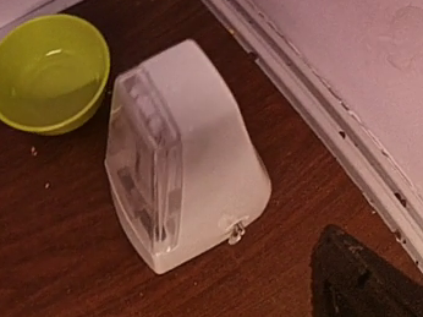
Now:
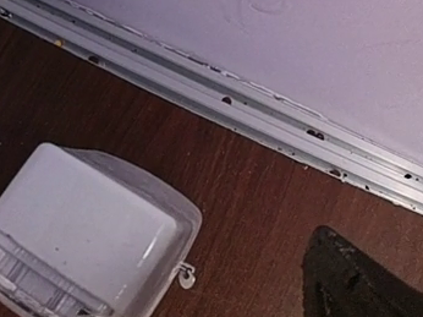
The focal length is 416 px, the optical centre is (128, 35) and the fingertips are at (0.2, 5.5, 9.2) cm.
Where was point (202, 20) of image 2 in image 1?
[347, 57]
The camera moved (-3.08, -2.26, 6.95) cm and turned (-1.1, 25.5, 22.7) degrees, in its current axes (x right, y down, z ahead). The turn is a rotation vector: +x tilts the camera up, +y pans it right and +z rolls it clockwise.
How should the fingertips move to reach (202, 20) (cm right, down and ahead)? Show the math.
Same point in image 1: (347, 57)
Lens distortion: too large to triangulate
Estimated depth ≈ 33.6 cm
Right of the camera = (x - centre x) × depth / focal length = (202 - 128) × 33.6 / 416 = 6.0 cm
Down from the camera = (y - centre y) × depth / focal length = (20 - 35) × 33.6 / 416 = -1.2 cm
Offset = (right, down, depth) - fingertips = (6.0, -1.2, 33.6) - (0.2, 5.5, 9.2) = (5.8, -6.7, 24.4) cm
If I closed now, would that point be between the fingertips? no
